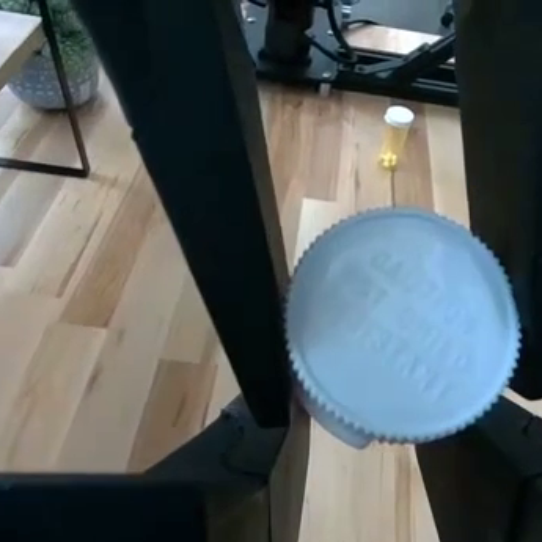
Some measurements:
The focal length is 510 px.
distance camera to the yellow bottle - 50 centimetres
estimated width of the white cap at pixel (x=404, y=336) - 3 centimetres
the white cap at pixel (x=404, y=336) observed depth - 6 centimetres
